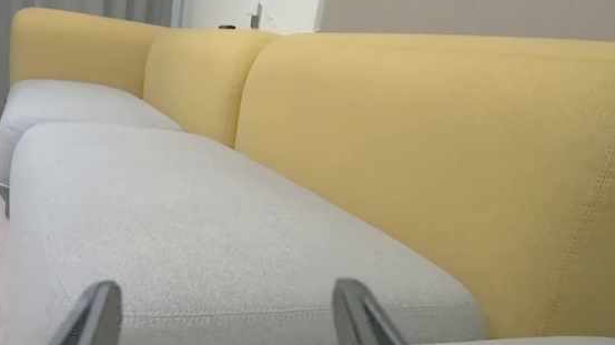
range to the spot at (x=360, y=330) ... 8.8 cm
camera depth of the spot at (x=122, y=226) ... 64.0 cm
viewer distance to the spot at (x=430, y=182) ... 91.0 cm
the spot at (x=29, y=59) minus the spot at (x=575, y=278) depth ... 170.8 cm
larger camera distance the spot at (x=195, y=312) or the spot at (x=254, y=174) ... The spot at (x=254, y=174)
